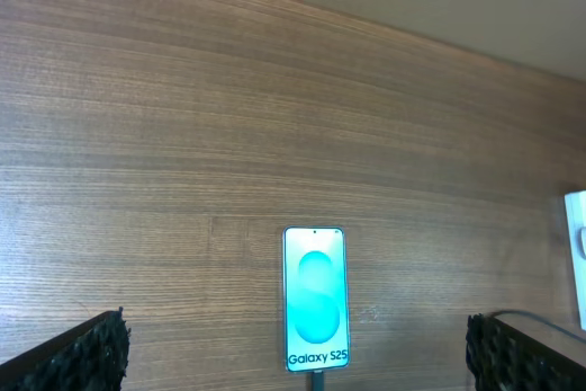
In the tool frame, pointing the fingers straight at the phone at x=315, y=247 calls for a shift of 12 mm to the right and 143 mm down.
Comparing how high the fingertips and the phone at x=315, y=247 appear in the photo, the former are lower.
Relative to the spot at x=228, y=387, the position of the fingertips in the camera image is higher.
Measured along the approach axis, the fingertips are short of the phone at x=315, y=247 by 263 mm.
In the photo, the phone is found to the right of the gripper.
